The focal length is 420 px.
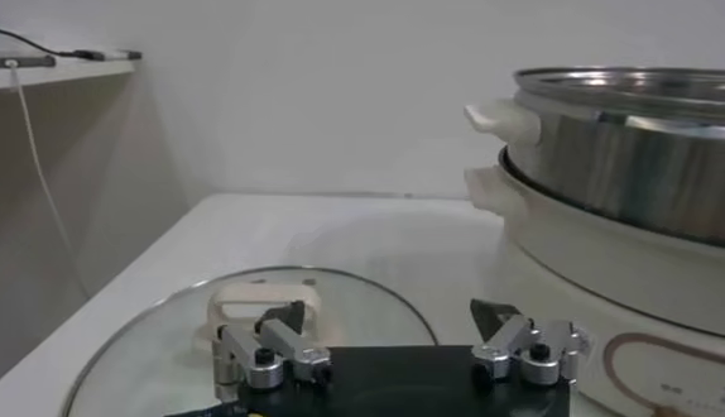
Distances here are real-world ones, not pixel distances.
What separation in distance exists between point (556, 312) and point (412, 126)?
400 mm

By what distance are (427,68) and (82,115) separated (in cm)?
54.7

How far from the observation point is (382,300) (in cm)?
41.3

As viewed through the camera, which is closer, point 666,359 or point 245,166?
point 666,359

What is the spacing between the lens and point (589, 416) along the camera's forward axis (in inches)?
11.40

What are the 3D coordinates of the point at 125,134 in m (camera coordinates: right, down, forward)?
(-0.382, -0.119, 0.670)

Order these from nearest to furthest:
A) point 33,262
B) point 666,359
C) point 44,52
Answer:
point 666,359
point 44,52
point 33,262

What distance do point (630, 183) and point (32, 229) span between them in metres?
0.895

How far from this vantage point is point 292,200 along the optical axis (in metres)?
0.666

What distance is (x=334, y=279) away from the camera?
44.6cm

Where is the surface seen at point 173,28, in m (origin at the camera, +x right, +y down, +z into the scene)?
(-0.276, -0.263, 0.607)

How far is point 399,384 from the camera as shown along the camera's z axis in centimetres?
15.0

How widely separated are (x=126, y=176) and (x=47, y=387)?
447mm

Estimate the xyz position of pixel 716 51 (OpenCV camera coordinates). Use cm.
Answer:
(49.4, -21.9, 56.7)

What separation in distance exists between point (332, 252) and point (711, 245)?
1.224 ft

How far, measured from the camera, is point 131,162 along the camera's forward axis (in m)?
0.687

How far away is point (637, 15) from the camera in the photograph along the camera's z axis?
0.557 meters

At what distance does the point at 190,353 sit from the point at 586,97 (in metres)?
0.353

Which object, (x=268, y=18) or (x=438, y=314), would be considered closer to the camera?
(x=438, y=314)

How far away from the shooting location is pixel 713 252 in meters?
0.217

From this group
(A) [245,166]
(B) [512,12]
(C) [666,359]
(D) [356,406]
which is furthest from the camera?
(A) [245,166]

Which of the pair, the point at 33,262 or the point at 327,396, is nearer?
the point at 327,396

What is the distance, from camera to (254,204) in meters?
0.648
